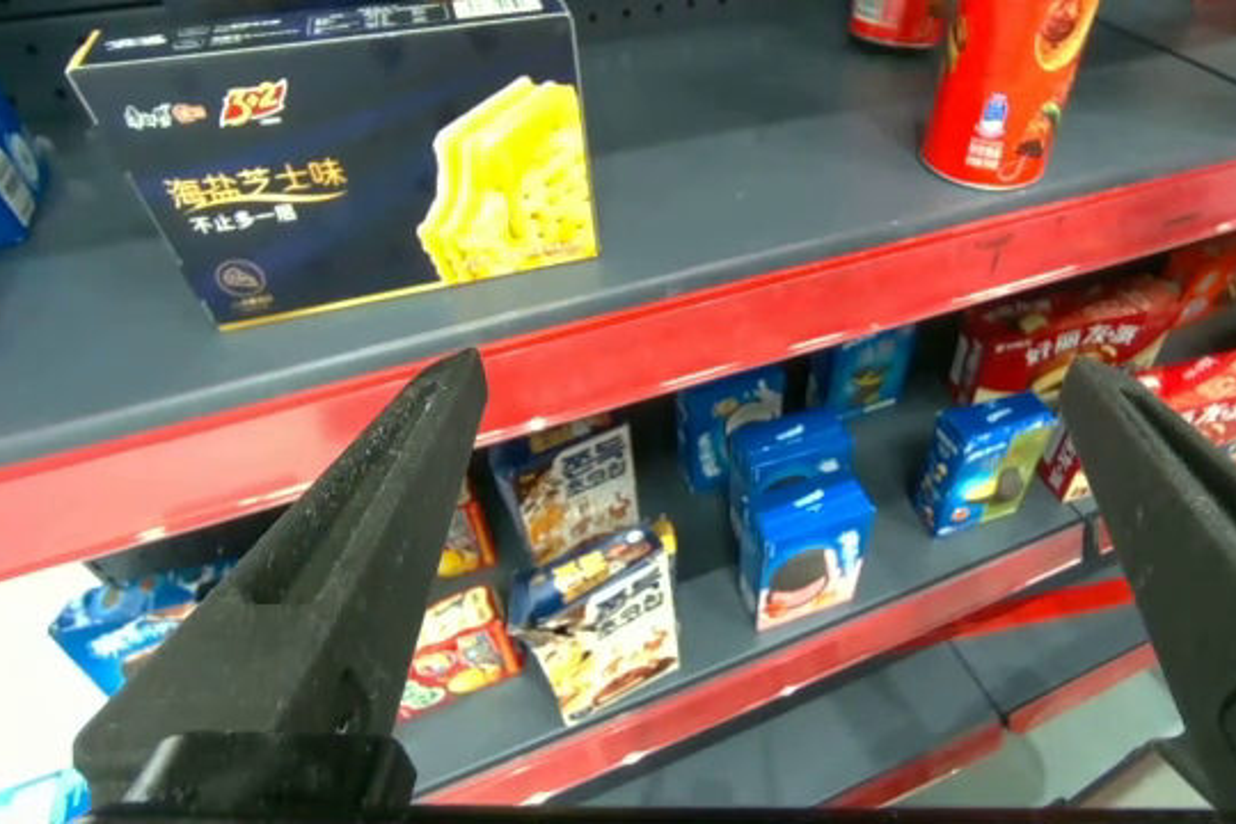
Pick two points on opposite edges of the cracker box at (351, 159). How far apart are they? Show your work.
True size: about 15.3 cm
Edge pixels: (136, 183), (582, 134)
Size in pixels = sqrt((582 - 136)^2 + (183 - 134)^2) = 449 px
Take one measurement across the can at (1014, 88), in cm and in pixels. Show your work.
True size: about 5.9 cm
Edge pixels: (941, 74), (1064, 99)
Size in pixels = sqrt((1064 - 941)^2 + (99 - 74)^2) = 126 px
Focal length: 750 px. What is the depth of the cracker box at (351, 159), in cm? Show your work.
Distance from the camera = focal length * true size / size in pixels = 750 * 15.3 / 449 = 25.6 cm
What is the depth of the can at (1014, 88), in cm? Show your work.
Distance from the camera = focal length * true size / size in pixels = 750 * 5.9 / 126 = 35.1 cm
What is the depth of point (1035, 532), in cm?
72.5
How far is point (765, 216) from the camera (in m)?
0.356
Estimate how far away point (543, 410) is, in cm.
30.8
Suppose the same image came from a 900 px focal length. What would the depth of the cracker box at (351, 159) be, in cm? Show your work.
Distance from the camera = focal length * true size / size in pixels = 900 * 15.3 / 449 = 30.7 cm
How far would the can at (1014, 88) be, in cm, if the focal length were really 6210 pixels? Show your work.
Distance from the camera = focal length * true size / size in pixels = 6210 * 5.9 / 126 = 290.8 cm
